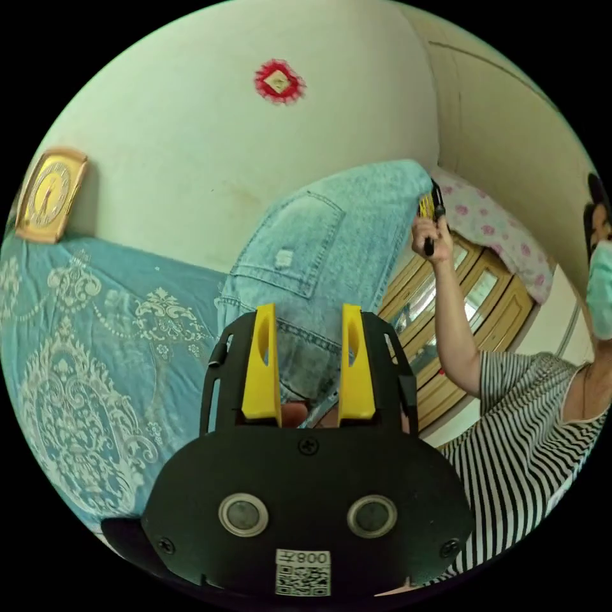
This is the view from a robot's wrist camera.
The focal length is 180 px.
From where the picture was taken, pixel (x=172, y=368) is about 17.6 in away.
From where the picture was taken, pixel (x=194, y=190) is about 26.7 in away.
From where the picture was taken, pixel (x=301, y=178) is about 39.8 in away.
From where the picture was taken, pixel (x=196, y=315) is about 27.5 in away.
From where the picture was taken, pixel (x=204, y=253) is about 38.8 in away.
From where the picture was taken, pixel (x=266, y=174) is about 33.8 in away.
